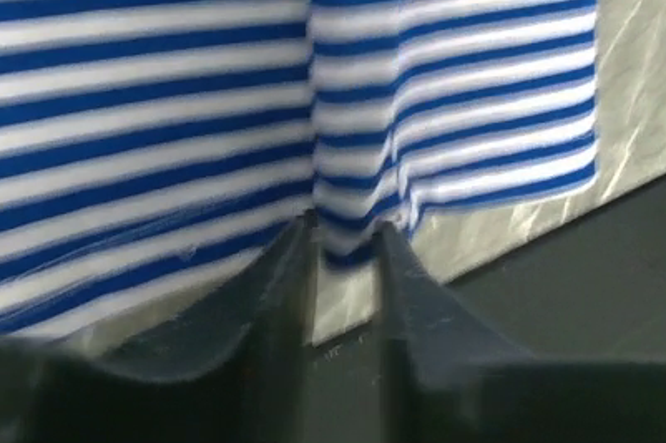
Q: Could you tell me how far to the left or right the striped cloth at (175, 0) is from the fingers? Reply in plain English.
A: Centering the tool tip on the striped cloth calls for a sideways translation of 0.034 metres left.
